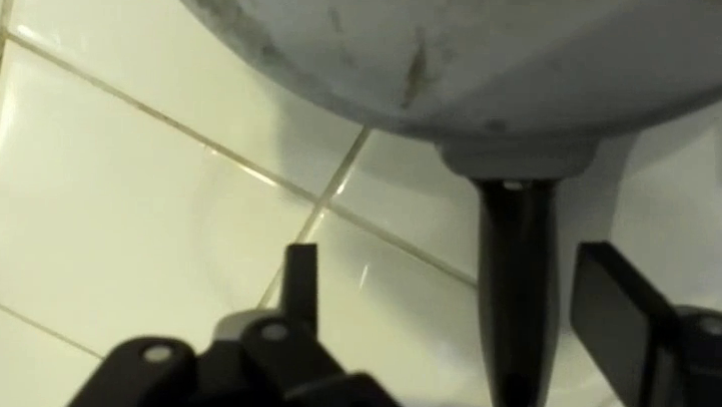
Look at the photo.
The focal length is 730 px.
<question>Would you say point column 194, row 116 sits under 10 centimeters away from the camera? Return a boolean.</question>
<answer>false</answer>
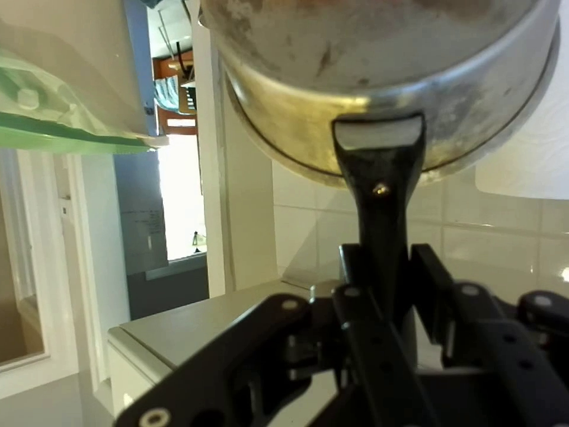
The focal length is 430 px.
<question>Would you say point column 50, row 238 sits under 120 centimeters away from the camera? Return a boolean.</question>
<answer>false</answer>
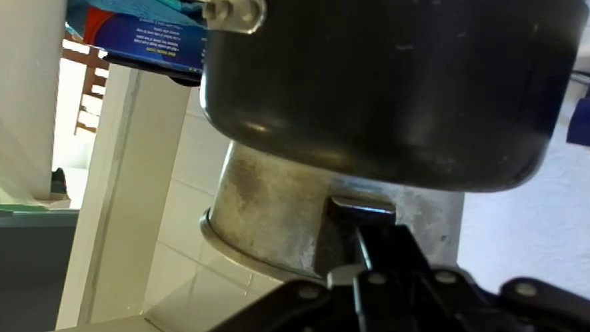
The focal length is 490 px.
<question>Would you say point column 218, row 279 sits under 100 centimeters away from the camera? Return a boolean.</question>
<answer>true</answer>
